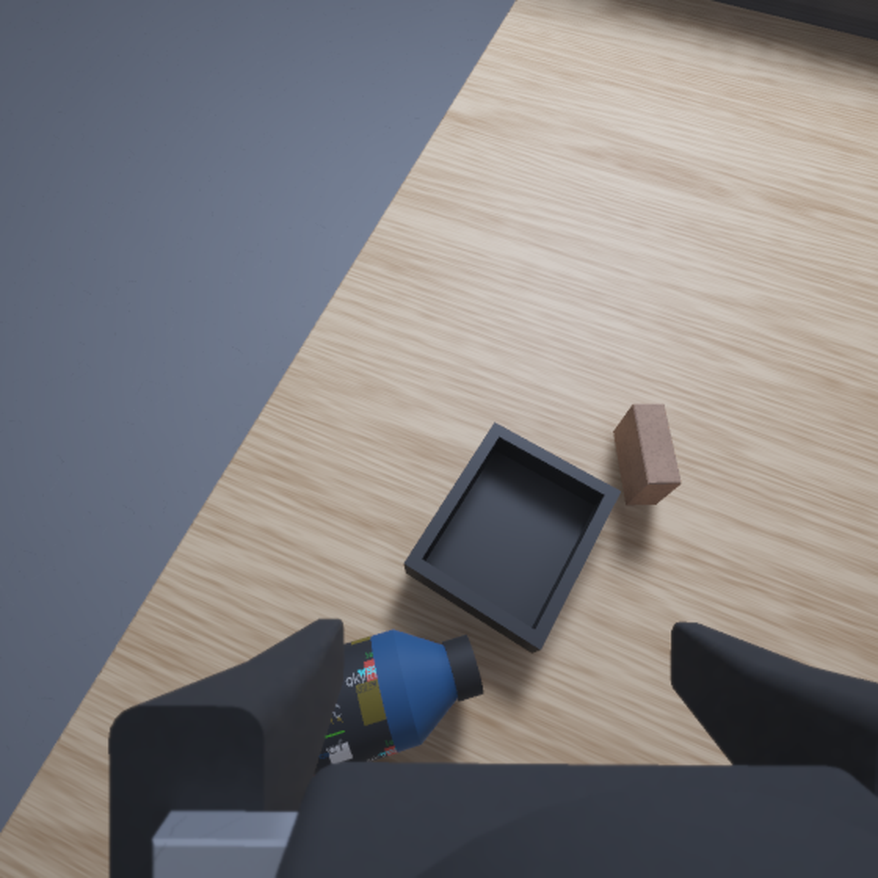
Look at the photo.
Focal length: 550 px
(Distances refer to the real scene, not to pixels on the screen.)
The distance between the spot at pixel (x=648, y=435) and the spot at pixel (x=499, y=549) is 11 cm.
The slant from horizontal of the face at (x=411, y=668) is 35°.
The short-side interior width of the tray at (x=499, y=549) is 7 cm.
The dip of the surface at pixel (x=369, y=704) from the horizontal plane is 8°.
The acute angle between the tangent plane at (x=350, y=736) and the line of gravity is 60°.
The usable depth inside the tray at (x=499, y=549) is 2 cm.
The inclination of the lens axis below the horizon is 65°.
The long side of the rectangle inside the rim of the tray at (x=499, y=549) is 9 cm.
